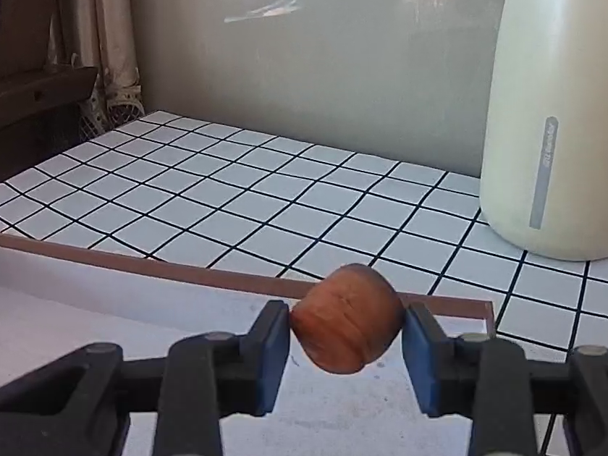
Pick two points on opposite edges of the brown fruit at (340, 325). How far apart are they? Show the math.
True size ≈ 2.9 cm
Edges: (306, 355), (390, 285)
Apparent size = √((390 − 306)² + (355 − 285)²) = 109 px
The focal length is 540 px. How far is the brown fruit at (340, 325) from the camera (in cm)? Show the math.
Distance from the camera = focal length × true size ÷ apparent size = 540 × 2.9 ÷ 109 = 14.4 cm
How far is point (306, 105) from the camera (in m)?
0.59
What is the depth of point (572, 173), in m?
0.33
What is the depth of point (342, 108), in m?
0.57
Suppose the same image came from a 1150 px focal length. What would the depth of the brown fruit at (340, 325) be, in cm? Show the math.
Distance from the camera = focal length × true size ÷ apparent size = 1150 × 2.9 ÷ 109 = 30.6 cm
